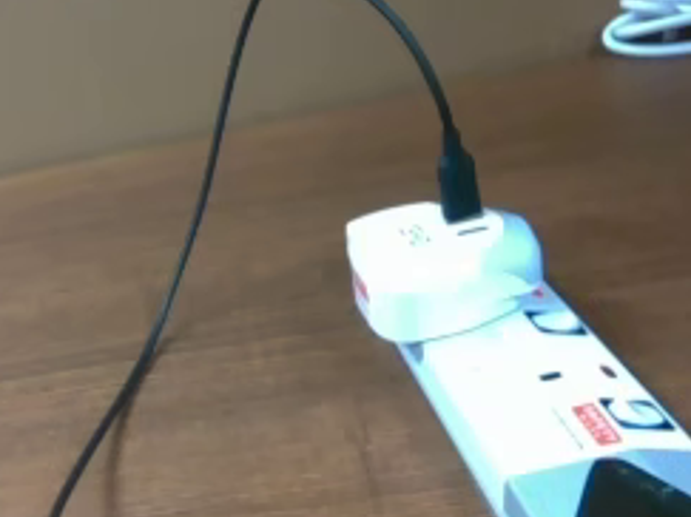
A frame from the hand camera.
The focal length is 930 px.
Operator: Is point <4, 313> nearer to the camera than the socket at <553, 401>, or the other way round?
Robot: the socket at <553, 401>
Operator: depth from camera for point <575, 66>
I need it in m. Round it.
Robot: 0.65 m
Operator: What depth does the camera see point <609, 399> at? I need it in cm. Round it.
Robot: 35 cm
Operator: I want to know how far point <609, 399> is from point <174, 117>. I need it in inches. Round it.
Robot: 15 in
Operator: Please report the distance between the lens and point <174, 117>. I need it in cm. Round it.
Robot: 62 cm
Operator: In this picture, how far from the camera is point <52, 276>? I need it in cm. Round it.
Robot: 49 cm
